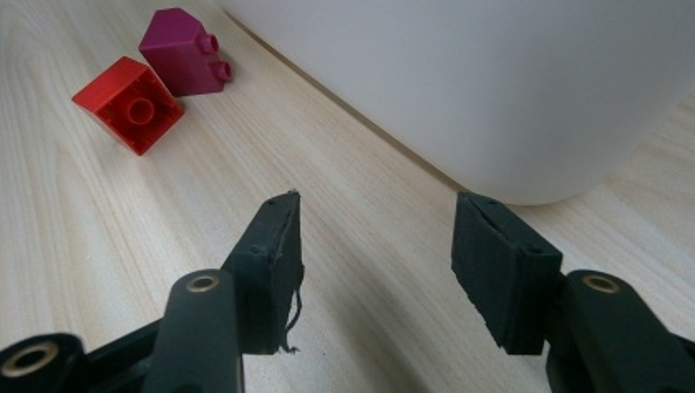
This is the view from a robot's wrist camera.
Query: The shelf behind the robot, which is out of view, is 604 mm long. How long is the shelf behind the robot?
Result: 604 mm
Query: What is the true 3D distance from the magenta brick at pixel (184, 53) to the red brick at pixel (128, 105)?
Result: approximately 36 millimetres
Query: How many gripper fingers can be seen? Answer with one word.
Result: Two
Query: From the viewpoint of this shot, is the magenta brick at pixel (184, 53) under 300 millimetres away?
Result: yes
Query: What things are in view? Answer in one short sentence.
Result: A red toy brick, a magenta toy brick and part of a large white object are on a pale wood-grain surface, with black gripper fingers in front.
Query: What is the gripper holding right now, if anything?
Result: Nothing, it's empty
